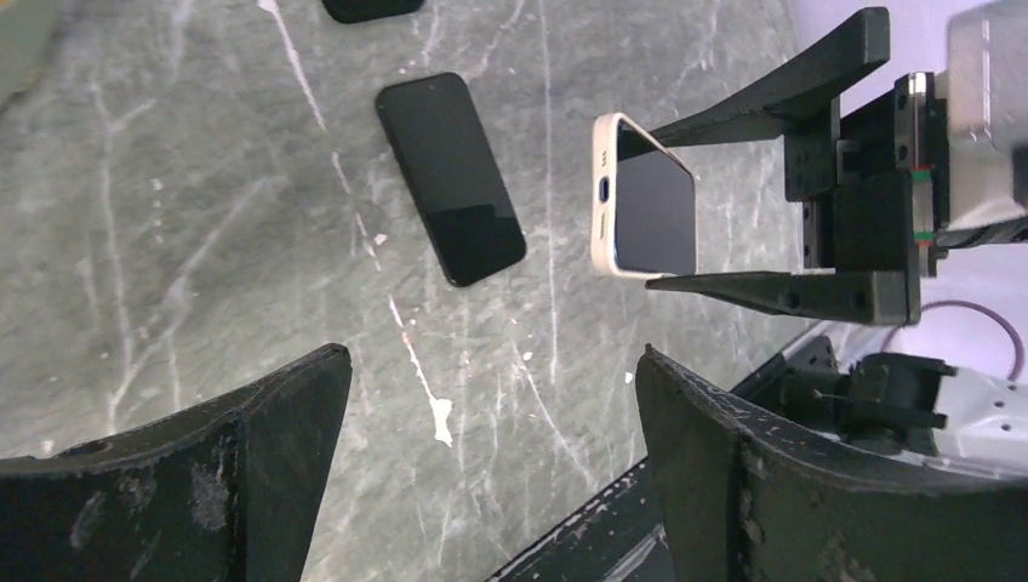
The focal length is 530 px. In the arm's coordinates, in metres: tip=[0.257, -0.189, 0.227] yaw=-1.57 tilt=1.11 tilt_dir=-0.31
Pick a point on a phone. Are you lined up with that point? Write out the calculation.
Phone: at (433, 127)
Where the gripper would land, going straight down: (325, 359)
Error right in the image ≈ 0.061 m
Error up in the image ≈ 0.164 m
Image right, in the arm's axes = (cos(yaw), sin(yaw)) = (cos(-1.57), sin(-1.57)) = (0.001, -1.000)
Image up, in the arm's axes = (-sin(yaw), cos(yaw)) = (1.000, 0.001)
Move = error right × image right + error up × image up = 0.061 × (0.001, -1.000) + 0.164 × (1.000, 0.001) = (0.164, -0.061) m
Target = tip + move = (0.257, -0.189) + (0.164, -0.061) = (0.421, -0.250) m
Distance to move = √(0.164² + (-0.061)²) = 0.175 m
Lined up (within 0.02 m)? 0.175 ≥ 0.02, so no
